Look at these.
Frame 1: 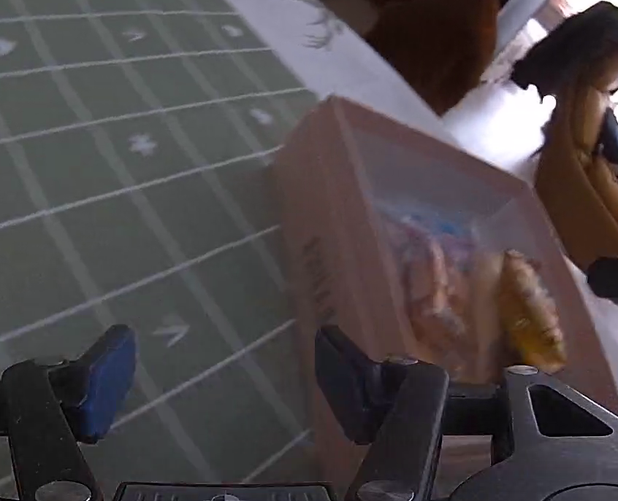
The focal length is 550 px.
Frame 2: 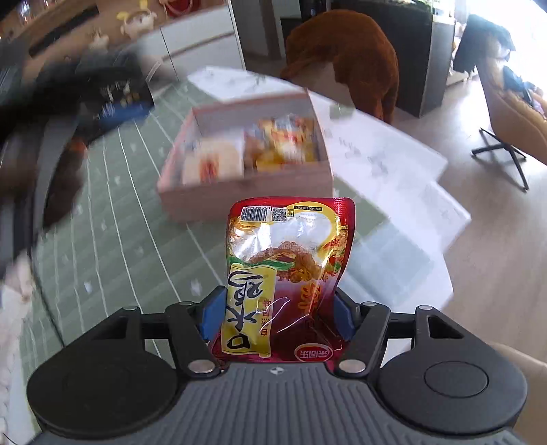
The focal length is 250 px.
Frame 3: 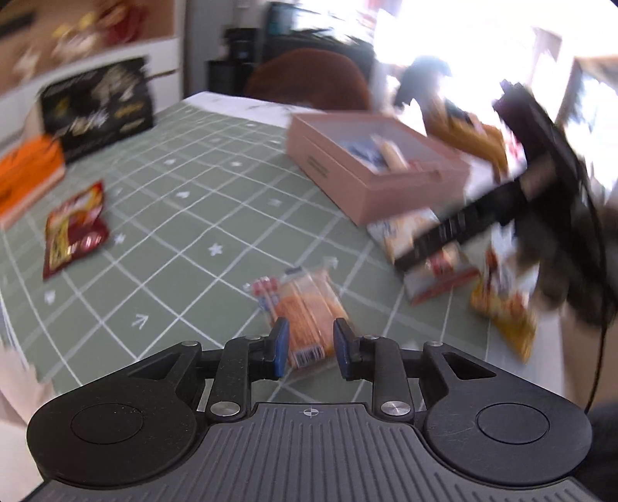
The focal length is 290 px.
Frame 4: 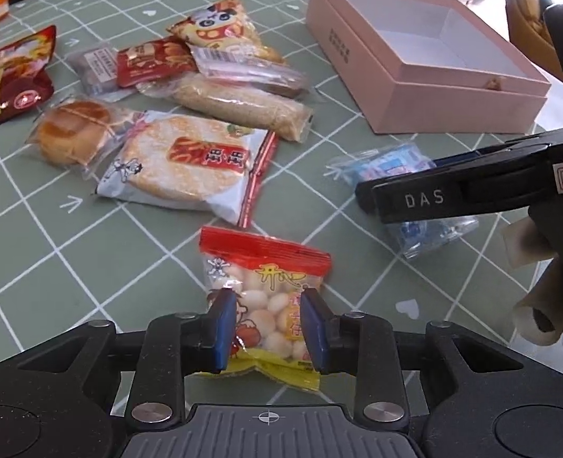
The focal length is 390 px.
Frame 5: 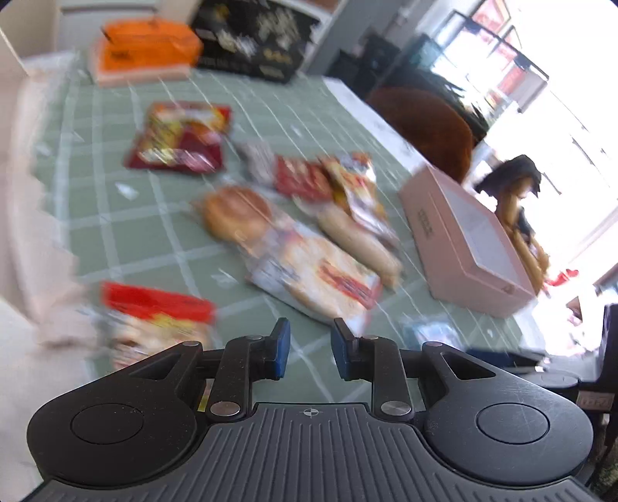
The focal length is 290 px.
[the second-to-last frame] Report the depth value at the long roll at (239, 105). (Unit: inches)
10.9 inches
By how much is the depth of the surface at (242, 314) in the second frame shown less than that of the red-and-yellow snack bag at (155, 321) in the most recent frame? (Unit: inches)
1.8 inches
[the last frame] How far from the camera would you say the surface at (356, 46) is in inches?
86.8 inches
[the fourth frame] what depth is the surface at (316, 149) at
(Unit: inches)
11.3 inches
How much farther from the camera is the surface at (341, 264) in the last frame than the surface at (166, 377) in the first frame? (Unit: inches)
1.5 inches
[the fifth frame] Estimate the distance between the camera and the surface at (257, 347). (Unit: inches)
3.8 inches
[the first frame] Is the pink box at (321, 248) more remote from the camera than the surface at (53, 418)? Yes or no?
yes
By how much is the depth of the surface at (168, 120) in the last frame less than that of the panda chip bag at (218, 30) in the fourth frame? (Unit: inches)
1.7 inches
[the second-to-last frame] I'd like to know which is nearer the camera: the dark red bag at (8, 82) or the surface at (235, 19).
the dark red bag at (8, 82)
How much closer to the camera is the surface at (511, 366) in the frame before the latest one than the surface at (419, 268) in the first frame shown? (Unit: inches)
9.6 inches
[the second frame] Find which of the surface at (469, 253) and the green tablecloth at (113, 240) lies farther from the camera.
the surface at (469, 253)
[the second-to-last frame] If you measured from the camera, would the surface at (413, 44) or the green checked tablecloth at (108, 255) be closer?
the green checked tablecloth at (108, 255)
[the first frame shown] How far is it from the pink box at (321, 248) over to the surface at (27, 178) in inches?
5.8 inches
